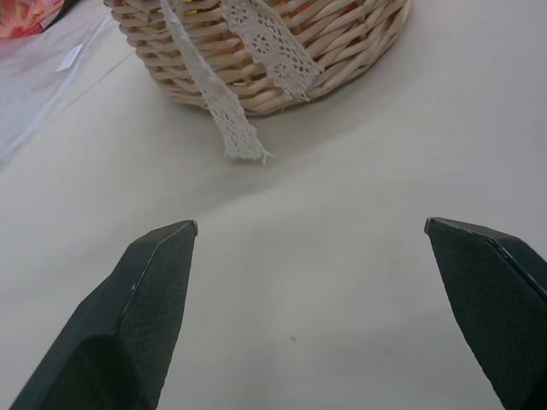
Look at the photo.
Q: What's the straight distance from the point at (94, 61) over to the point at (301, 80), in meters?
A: 0.302 m
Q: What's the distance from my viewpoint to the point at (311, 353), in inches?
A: 4.7 in
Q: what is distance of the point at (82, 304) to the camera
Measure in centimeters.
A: 6.2 cm
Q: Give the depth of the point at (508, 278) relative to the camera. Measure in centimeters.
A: 6.6 cm
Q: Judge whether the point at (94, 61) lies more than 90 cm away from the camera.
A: nope
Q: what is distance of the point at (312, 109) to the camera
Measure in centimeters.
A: 20.4 cm
